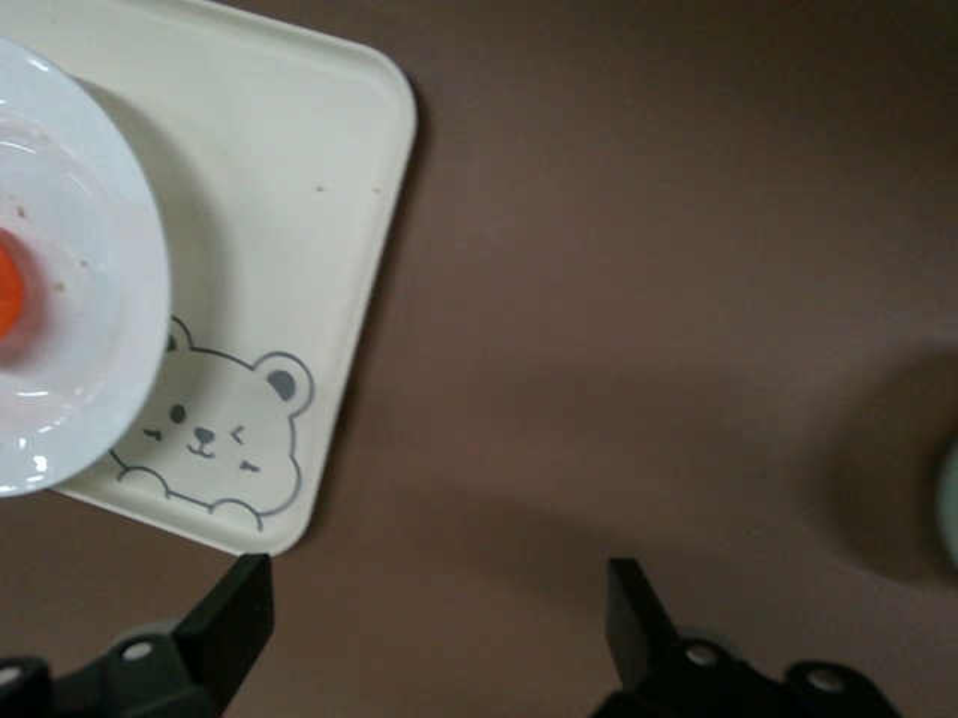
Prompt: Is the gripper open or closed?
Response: The gripper is open, with its two jaws spread apart.

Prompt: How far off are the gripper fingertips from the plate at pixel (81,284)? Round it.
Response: 27cm

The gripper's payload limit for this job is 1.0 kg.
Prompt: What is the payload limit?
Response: The payload limit is 1.0 kg.

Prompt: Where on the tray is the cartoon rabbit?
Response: It's a bear, not a rabbit, near the tray's bottom corner.

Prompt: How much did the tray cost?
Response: I can't tell the tray's price from a photo.

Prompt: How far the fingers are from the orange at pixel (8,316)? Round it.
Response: 29cm

